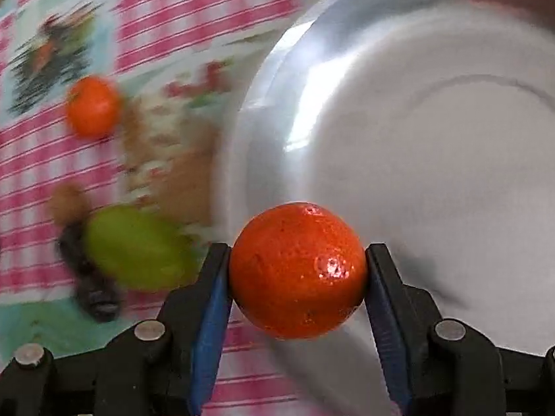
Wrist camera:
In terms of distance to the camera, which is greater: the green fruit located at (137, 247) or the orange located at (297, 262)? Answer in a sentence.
Between the green fruit located at (137, 247) and the orange located at (297, 262), the one lying at greater depth is the green fruit.
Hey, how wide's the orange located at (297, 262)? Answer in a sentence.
The orange located at (297, 262) is roughly 3.8 cm across.
